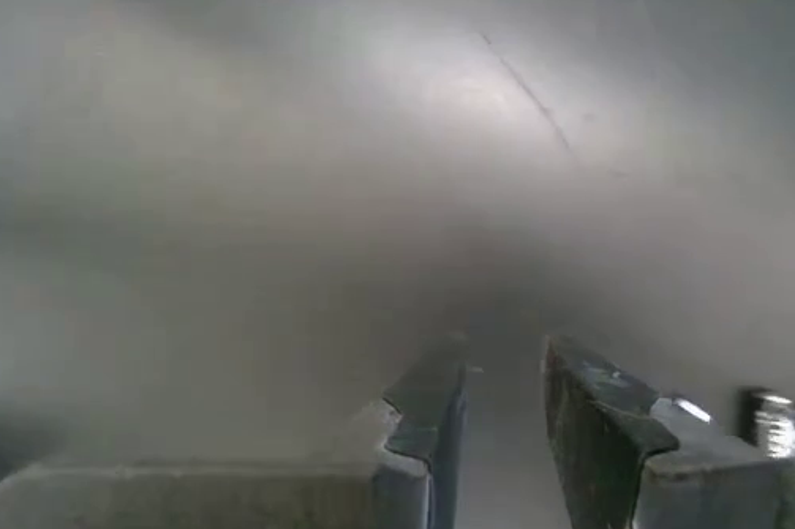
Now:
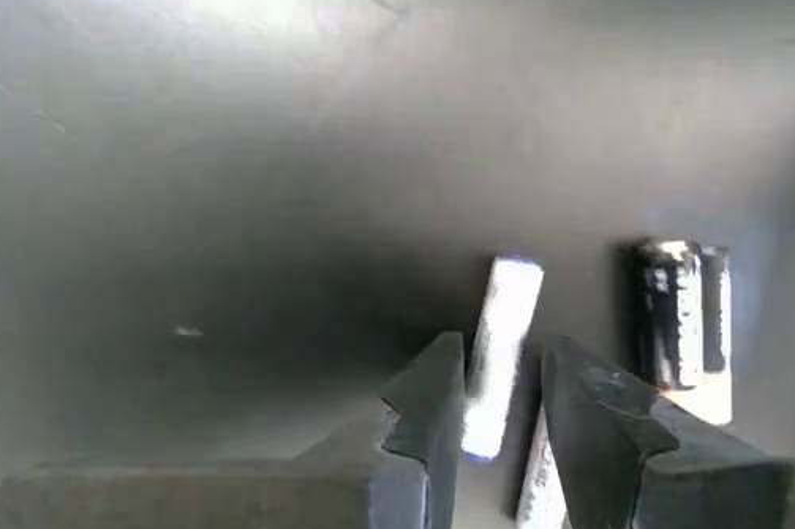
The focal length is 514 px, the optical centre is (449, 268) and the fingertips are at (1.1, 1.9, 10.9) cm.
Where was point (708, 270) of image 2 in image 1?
out of view
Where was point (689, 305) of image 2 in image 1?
[787, 443]
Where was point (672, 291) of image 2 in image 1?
[772, 429]
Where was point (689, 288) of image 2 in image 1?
[787, 430]
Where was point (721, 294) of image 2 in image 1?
out of view
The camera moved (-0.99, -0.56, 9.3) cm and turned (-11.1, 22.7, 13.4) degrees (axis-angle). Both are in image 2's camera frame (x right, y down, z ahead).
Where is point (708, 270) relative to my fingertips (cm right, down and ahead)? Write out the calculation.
Match in image 1: out of view, so can't triangulate
Estimated depth ~ 11.5 cm
Right of the camera = (x - centre x) * depth / focal length = (708 - 449) * 11.5 / 514 = 5.8 cm
Down from the camera = (y - centre y) * depth / focal length = (270 - 268) * 11.5 / 514 = 0.0 cm
Offset = (right, down, depth) - fingertips = (5.8, 0.0, 11.5) - (1.1, 1.9, 10.9) = (4.7, -1.9, 0.6) cm
Between the fingers? maybe
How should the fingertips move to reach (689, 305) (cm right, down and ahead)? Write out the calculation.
Match in image 1: (787, 443)
Lens distortion: small
Without the rotation = (787, 443) rotated by (11.1, -22.7, -13.4) degrees = (555, 273)
Parallax in x = 555 - 689 = -134 px
Pixels from centre = 555 - 449 = 106 px
Depth = (focal length * move right - pixels from centre * move ahead) / parallax = (514 * (-0.99) - 106 * 9.3) / (-134) = (-508.86 - 985.8) / (-134) = -1494.66 / (-134) = 11.2 cm
Right of the camera = (x - centre x) * depth / focal length = (689 - 449) * 11.2 / 514 = 5.2 cm
Down from the camera = (y - centre y) * depth / focal length = (305 - 268) * 11.2 / 514 = 0.8 cm
Offset = (right, down, depth) - fingertips = (5.2, 0.8, 11.2) - (1.1, 1.9, 10.9) = (4.1, -1.1, 0.3) cm
Between the fingers? maybe
